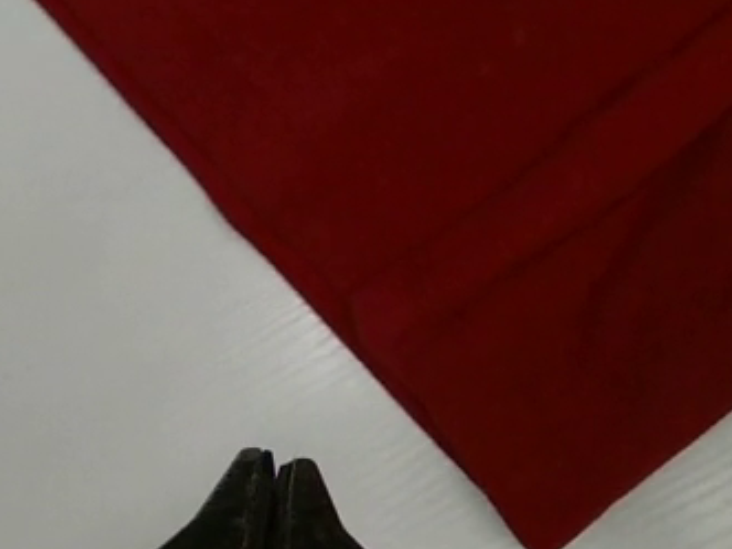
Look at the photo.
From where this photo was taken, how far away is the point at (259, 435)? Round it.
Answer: About 0.27 metres.
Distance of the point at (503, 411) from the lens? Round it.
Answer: About 0.24 metres.
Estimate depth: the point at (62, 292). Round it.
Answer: About 0.28 metres.
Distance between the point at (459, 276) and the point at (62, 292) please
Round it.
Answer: About 0.13 metres.
